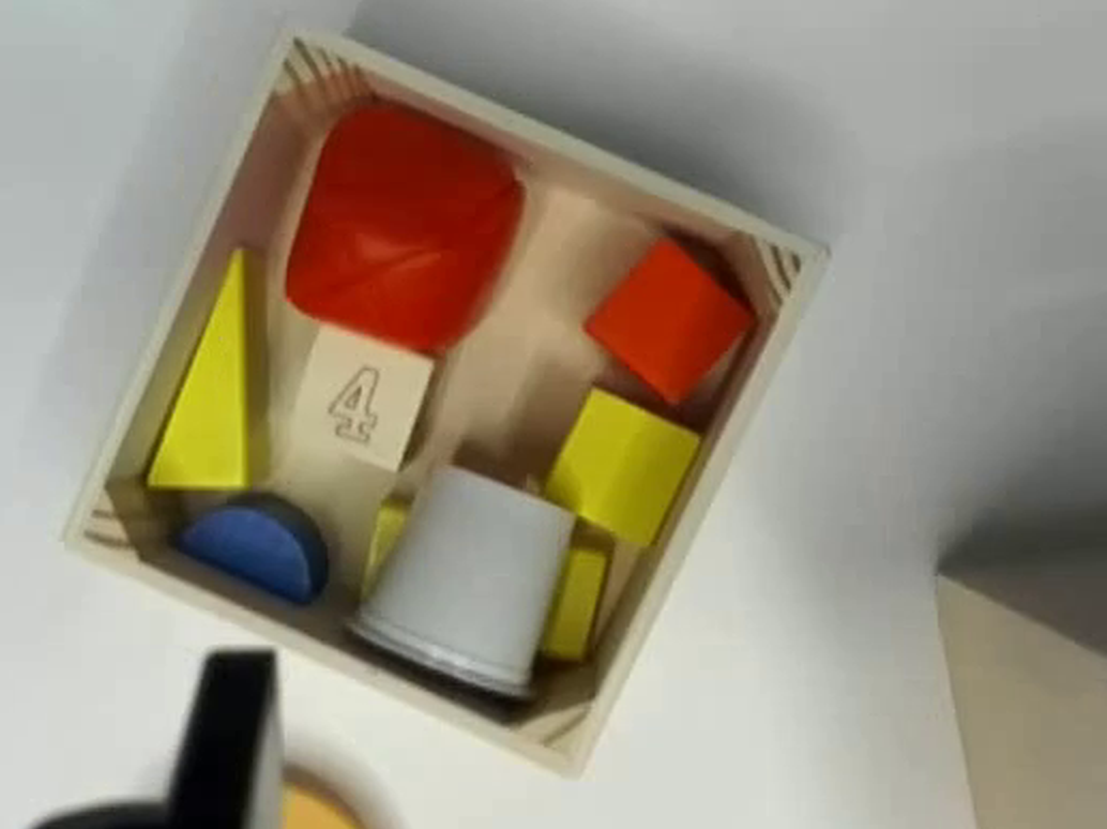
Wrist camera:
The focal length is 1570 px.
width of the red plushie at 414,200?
0.048 m.

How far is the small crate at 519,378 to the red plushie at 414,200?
0.063 m.

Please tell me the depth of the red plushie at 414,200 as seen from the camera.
0.366 m.

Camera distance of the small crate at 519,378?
0.409 m.

